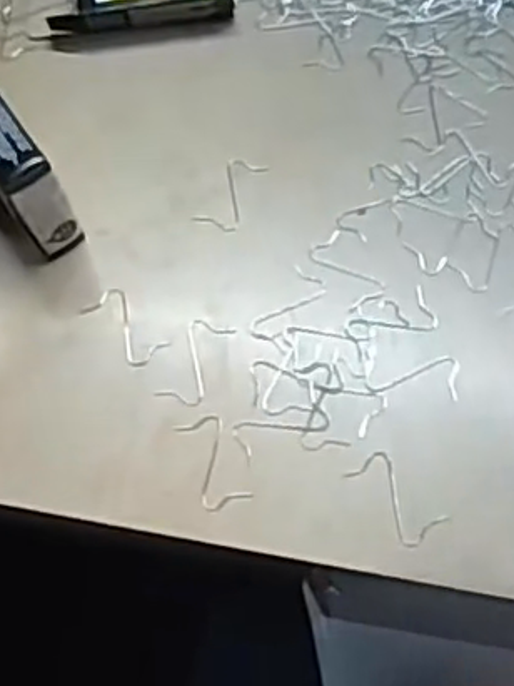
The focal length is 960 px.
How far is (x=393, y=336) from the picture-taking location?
37.6cm

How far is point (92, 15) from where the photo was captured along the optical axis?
1.434 feet

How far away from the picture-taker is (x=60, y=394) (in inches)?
14.73

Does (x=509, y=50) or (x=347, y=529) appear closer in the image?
(x=347, y=529)

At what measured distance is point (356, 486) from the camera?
35.1 cm

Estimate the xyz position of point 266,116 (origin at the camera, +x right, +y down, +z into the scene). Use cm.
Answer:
(0.4, -10.2, 42.5)

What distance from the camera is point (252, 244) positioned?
0.40 m

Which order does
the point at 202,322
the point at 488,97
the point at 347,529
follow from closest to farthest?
the point at 347,529, the point at 202,322, the point at 488,97

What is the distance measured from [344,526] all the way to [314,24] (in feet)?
0.78

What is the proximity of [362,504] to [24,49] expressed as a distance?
0.27 metres

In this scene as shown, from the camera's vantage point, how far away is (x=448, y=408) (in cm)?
36.2

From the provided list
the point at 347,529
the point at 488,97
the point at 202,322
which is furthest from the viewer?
the point at 488,97

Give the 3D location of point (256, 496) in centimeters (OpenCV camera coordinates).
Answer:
(0.0, 5.5, 35.2)

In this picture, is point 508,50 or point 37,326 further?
point 508,50

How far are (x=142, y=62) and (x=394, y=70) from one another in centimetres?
11.6

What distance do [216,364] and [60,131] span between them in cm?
13.4

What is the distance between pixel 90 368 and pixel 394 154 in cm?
15.8

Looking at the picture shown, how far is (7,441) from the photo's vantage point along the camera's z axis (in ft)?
1.20

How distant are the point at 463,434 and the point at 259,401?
77mm

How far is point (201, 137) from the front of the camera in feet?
1.38

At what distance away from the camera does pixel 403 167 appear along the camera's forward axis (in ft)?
1.34

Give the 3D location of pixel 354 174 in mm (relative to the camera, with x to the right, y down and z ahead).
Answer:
(42, -73, 409)
